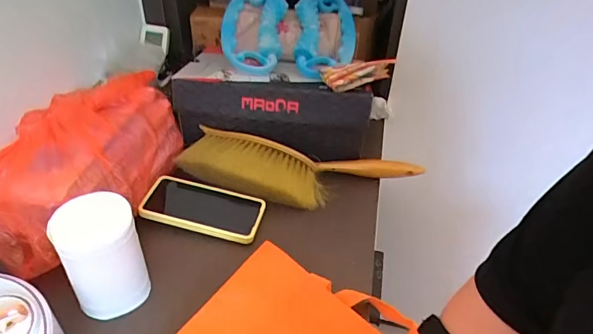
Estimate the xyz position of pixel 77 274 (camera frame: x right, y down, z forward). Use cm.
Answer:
(-22.9, 11.2, 44.2)

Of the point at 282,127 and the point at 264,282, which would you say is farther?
the point at 282,127

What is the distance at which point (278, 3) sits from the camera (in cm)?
75.3

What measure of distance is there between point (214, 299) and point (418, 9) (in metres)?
0.653

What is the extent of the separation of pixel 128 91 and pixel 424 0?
1.861 ft

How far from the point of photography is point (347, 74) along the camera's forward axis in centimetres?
64.2

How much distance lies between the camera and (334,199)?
0.684m

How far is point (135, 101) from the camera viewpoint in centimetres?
62.7

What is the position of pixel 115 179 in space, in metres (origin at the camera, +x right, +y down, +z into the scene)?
(-0.232, 0.017, 0.542)

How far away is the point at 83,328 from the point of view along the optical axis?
0.471m

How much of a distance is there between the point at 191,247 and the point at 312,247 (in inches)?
8.39

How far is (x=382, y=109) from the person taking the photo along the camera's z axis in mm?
862

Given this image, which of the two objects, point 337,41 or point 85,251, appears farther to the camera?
point 337,41

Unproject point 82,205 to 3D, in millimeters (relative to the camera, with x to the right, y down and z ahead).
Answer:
(-229, 41, 452)

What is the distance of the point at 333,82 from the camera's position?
64.2cm

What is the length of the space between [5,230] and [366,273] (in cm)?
53.5

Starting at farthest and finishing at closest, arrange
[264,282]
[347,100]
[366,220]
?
[366,220]
[347,100]
[264,282]

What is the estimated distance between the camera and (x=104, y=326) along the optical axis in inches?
19.07

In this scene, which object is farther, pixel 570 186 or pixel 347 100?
pixel 347 100

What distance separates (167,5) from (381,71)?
0.433m

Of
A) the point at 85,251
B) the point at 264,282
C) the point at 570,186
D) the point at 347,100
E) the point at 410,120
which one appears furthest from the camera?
the point at 410,120

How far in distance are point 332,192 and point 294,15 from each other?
1.077 ft

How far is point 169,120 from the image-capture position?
65.9 cm
